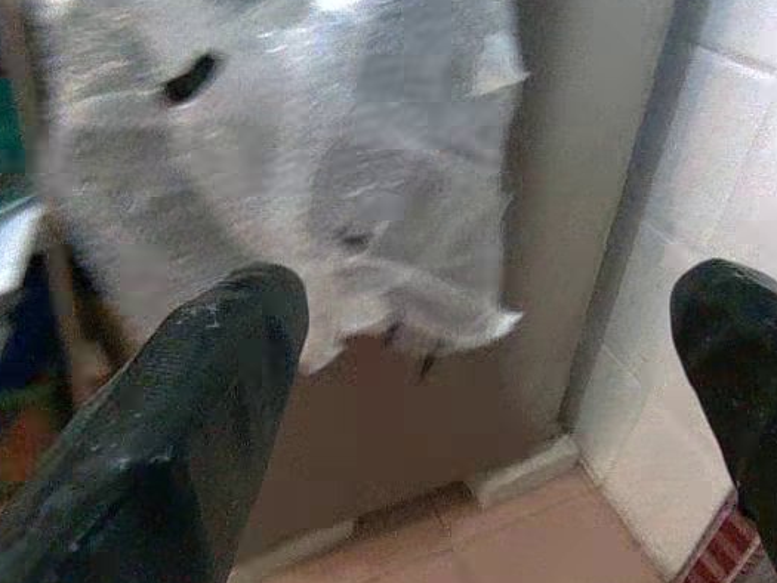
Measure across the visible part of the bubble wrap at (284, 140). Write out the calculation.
Real size ≈ 34.0 cm
Opposite edges: (48, 140), (502, 140)
Size in the image = 502 − 48 = 454 px
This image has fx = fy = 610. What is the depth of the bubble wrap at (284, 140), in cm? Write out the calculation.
Distance from the camera = focal length × real size / size in the image = 610 × 34.0 / 454 = 45.7 cm
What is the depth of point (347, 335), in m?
0.519
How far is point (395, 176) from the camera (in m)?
0.460
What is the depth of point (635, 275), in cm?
86.6
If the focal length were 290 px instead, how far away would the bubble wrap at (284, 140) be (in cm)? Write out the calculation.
Distance from the camera = focal length × real size / size in the image = 290 × 34.0 / 454 = 21.7 cm
